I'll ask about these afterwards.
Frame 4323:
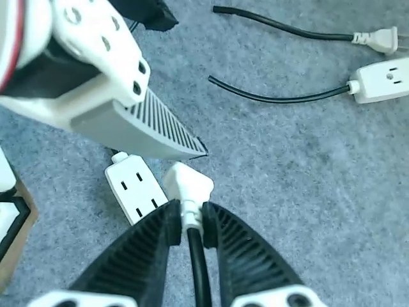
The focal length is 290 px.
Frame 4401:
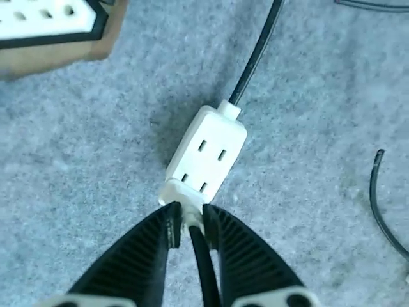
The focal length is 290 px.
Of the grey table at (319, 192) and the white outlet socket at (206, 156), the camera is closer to the white outlet socket.
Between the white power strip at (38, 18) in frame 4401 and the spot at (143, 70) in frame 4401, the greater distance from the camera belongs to the spot at (143, 70) in frame 4401.
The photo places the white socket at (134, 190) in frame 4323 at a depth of 194mm.
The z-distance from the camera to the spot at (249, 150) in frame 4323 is 232mm.
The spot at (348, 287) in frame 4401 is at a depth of 228mm.
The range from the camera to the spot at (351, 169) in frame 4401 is 186mm.
